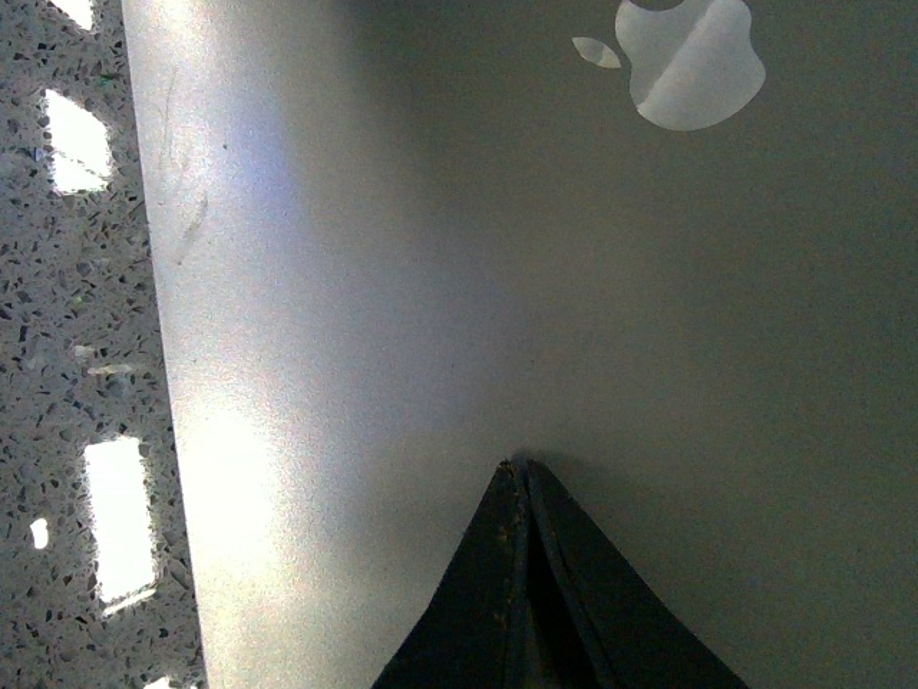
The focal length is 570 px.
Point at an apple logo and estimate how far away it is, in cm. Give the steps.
Location: (689, 61)
Edges: (631, 65), (762, 65)
Size in the image = 762 − 631 = 131 px
Physical size ≈ 2.4 cm
Depth = focal length × physical size ÷ size in the image = 570 × 2.4 ÷ 131 = 10.4 cm
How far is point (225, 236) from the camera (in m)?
0.108
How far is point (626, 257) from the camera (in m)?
0.103
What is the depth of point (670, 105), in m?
0.105
